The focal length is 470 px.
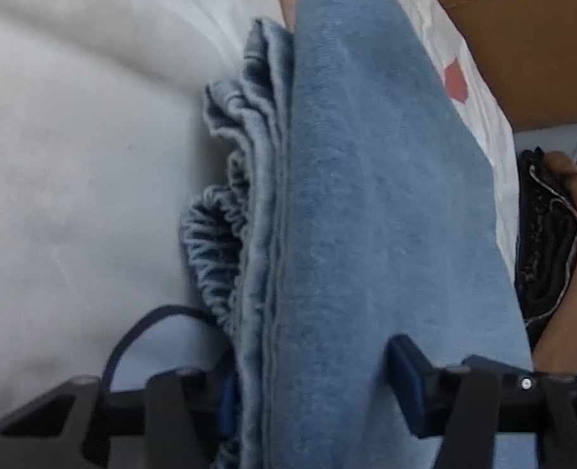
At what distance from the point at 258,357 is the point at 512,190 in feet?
1.796

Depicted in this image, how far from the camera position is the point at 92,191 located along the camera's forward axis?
13.6cm

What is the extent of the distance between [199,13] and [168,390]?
15.1 centimetres

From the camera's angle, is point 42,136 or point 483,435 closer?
point 483,435

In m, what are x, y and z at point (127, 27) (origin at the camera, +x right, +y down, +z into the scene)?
(-0.058, -0.073, 0.150)

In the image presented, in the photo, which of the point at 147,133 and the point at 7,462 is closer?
the point at 7,462

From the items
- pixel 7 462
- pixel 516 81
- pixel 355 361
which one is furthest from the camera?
pixel 516 81

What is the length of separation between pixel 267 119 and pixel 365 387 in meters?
0.079

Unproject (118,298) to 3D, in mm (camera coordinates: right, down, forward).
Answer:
(-53, 19, 139)

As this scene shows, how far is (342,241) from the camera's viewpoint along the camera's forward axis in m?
0.118

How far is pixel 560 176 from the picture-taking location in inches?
22.44

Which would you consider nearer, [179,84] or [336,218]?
[336,218]

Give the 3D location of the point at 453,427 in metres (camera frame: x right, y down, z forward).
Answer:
(0.029, 0.034, 0.075)

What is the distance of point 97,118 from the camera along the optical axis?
140 mm

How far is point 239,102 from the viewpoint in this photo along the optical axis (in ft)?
0.456

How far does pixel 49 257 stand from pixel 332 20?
109 millimetres

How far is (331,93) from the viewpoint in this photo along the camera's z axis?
0.127 m

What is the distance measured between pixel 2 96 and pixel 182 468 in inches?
4.33

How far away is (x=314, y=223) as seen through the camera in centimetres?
11.6

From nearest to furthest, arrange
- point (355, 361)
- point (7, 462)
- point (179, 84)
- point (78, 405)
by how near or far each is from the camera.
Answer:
point (7, 462) → point (78, 405) → point (355, 361) → point (179, 84)

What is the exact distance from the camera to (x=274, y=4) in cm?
22.4

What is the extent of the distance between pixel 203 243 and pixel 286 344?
0.061 metres

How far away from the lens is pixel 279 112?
0.131m
